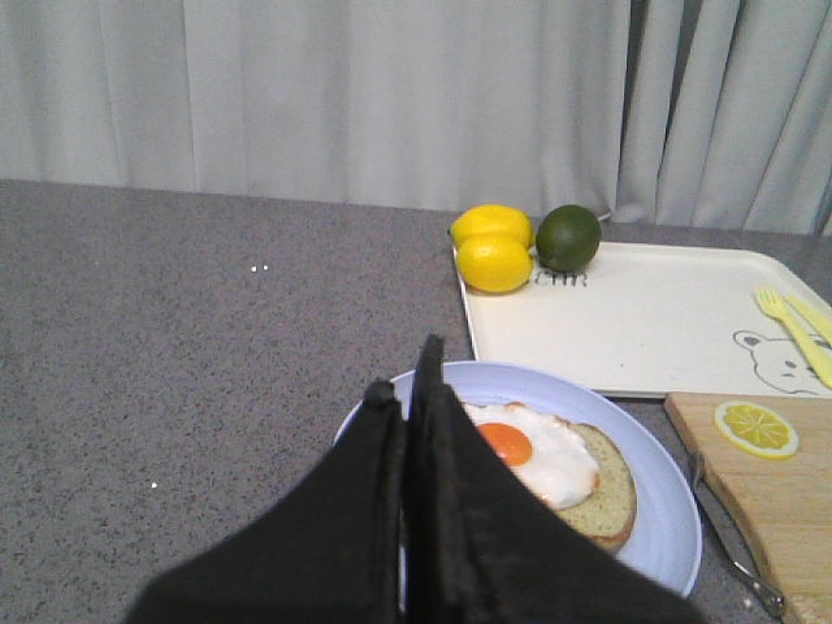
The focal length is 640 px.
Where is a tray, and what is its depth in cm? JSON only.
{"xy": [659, 319], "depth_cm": 62.3}
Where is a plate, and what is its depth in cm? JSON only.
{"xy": [663, 549], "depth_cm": 38.3}
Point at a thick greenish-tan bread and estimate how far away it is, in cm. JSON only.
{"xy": [605, 516], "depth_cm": 38.5}
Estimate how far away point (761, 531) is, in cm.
39.4
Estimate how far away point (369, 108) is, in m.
0.745
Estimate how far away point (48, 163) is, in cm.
76.9
